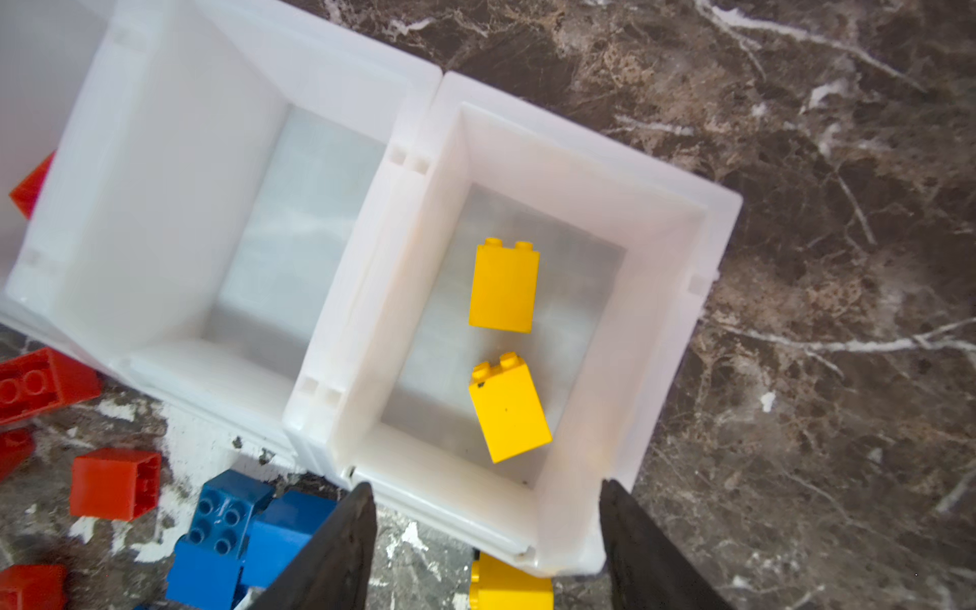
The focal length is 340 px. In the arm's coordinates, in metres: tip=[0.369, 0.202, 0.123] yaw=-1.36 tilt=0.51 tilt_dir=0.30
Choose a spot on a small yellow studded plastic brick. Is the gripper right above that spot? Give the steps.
Small yellow studded plastic brick: at (503, 587)
Going straight down, the gripper lands at: (489, 419)
Offset right in the picture ≈ 0.006 m
Offset up in the picture ≈ -0.081 m
Picture right, in the arm's axes = (cos(yaw), sin(yaw)) = (cos(-1.36), sin(-1.36)) = (0.209, -0.978)
Picture up, in the arm's axes = (-sin(yaw), cos(yaw)) = (0.978, 0.209)
Move = offset right × picture right + offset up × picture up = 0.006 × (0.209, -0.978) + (-0.081) × (0.978, 0.209) = (-0.078, -0.023) m
Target = tip + move = (0.369, 0.202) + (-0.078, -0.023) = (0.291, 0.179) m
Distance to move = √((-0.078)² + (-0.023)²) = 0.081 m
Lined up (within 0.02 m)? 0.081 ≥ 0.02, so no
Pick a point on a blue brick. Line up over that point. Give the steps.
Blue brick: at (235, 496)
Going straight down, the gripper lands at: (489, 419)
Offset right in the picture ≈ -0.144 m
Offset up in the picture ≈ -0.045 m
Picture right, in the arm's axes = (cos(yaw), sin(yaw)) = (cos(-1.36), sin(-1.36)) = (0.209, -0.978)
Picture up, in the arm's axes = (-sin(yaw), cos(yaw)) = (0.978, 0.209)
Move = offset right × picture right + offset up × picture up = -0.144 × (0.209, -0.978) + (-0.045) × (0.978, 0.209) = (-0.074, 0.131) m
Target = tip + move = (0.369, 0.202) + (-0.074, 0.131) = (0.295, 0.333) m
Distance to move = √((-0.074)² + 0.131²) = 0.150 m
Lined up before the move (within 0.02 m)? 0.150 ≥ 0.02, so no
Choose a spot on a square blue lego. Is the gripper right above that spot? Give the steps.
Square blue lego: at (282, 528)
Going straight down, the gripper lands at: (489, 419)
Offset right in the picture ≈ -0.109 m
Offset up in the picture ≈ -0.054 m
Picture right, in the arm's axes = (cos(yaw), sin(yaw)) = (cos(-1.36), sin(-1.36)) = (0.209, -0.978)
Picture up, in the arm's axes = (-sin(yaw), cos(yaw)) = (0.978, 0.209)
Move = offset right × picture right + offset up × picture up = -0.109 × (0.209, -0.978) + (-0.054) × (0.978, 0.209) = (-0.076, 0.095) m
Target = tip + move = (0.369, 0.202) + (-0.076, 0.095) = (0.293, 0.297) m
Distance to move = √((-0.076)² + 0.095²) = 0.122 m
Lined up (within 0.02 m)? 0.122 ≥ 0.02, so no
